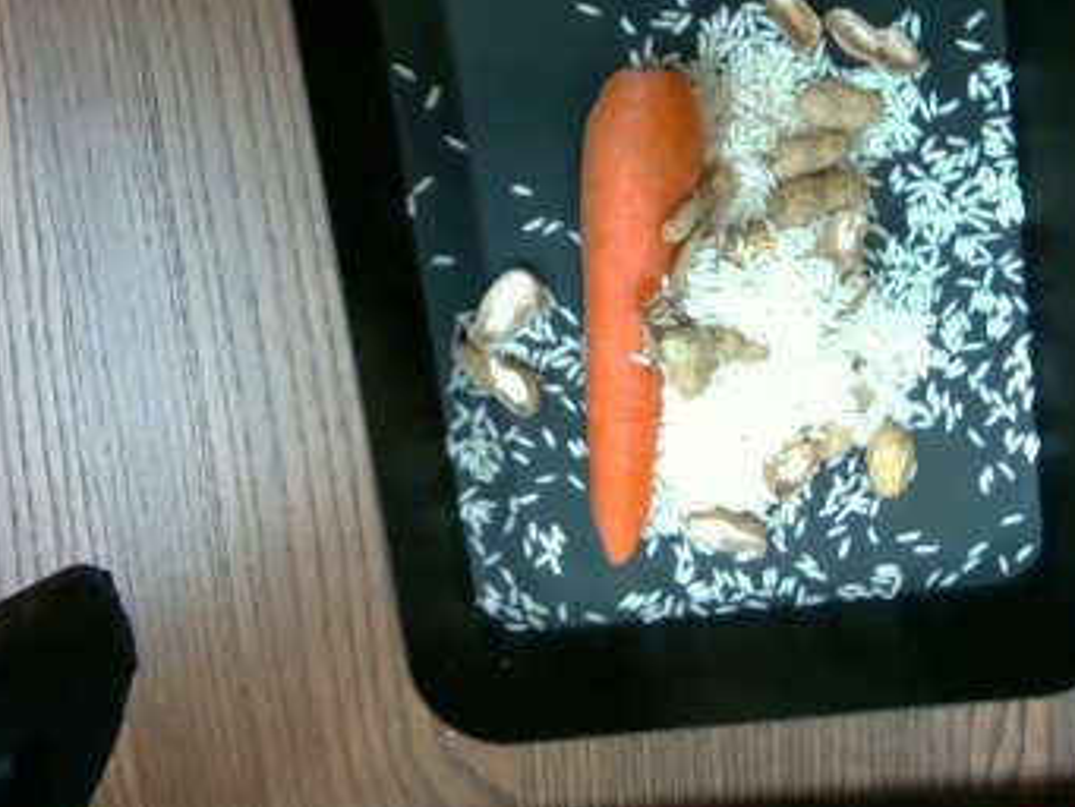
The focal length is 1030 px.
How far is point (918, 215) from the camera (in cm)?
27.9
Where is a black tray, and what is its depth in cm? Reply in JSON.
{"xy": [357, 168], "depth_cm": 28.3}
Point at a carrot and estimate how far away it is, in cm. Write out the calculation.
Pixel: (635, 310)
Endpoints: (641, 70), (641, 534)
Size in pixels = 534 − 70 = 464 px
Physical size ≈ 12.8 cm
Depth = focal length × physical size / size in pixels = 1030 × 12.8 / 464 = 28.4 cm
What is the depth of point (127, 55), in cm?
28.6
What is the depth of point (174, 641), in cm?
31.5
